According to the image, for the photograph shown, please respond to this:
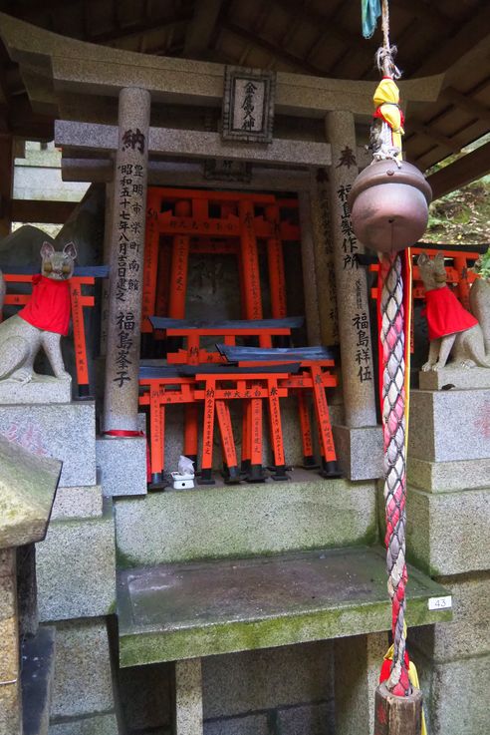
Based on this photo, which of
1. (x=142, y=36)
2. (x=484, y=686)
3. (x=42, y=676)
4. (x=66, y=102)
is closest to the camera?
(x=42, y=676)

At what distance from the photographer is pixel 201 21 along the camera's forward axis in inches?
238

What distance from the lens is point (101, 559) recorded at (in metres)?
3.13

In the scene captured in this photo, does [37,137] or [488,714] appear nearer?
[488,714]

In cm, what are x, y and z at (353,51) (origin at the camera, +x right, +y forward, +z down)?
(123, 597, -358)

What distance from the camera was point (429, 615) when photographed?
331 centimetres

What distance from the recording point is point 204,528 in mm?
3941

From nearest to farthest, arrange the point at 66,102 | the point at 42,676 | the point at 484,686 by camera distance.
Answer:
the point at 42,676 < the point at 484,686 < the point at 66,102

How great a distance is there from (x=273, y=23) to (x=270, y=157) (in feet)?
8.80

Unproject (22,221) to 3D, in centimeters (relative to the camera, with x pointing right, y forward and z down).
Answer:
(-362, 857, -237)

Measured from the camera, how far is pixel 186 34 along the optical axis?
675cm

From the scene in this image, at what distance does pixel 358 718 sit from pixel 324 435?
2.01 metres

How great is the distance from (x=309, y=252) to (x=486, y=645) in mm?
3678

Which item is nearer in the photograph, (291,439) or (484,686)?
(484,686)

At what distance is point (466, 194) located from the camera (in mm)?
13438

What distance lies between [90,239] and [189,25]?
10.1ft

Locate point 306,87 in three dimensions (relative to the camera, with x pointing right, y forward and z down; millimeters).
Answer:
(541, 4648, -2471)

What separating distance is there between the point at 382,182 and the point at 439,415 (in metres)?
2.70

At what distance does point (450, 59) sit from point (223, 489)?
15.4ft

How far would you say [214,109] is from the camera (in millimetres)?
4980

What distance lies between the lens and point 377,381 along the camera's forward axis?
510 cm

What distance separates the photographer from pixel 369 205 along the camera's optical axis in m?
1.41

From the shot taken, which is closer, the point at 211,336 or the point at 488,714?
the point at 488,714
